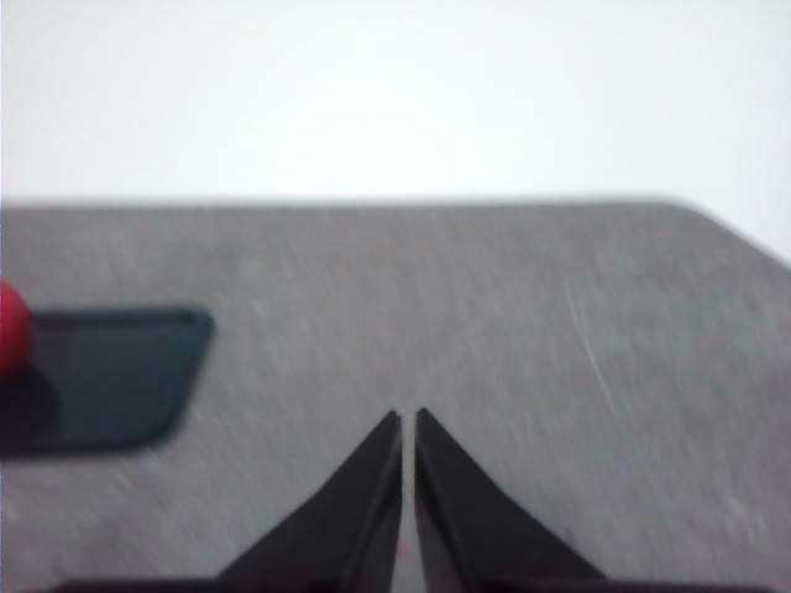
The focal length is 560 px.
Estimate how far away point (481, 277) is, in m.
0.560
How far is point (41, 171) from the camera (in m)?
0.676
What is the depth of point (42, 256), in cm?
55.5
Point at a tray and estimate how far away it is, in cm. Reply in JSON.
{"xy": [104, 377], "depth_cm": 38.9}
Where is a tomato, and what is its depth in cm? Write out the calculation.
Location: (9, 326)
Edges: (16, 289), (16, 370)
Apparent span = 370 - 289 = 81 px
Actual span ≈ 5.3 cm
Distance = focal length * actual span / apparent span = 560 * 5.3 / 81 = 36.6 cm
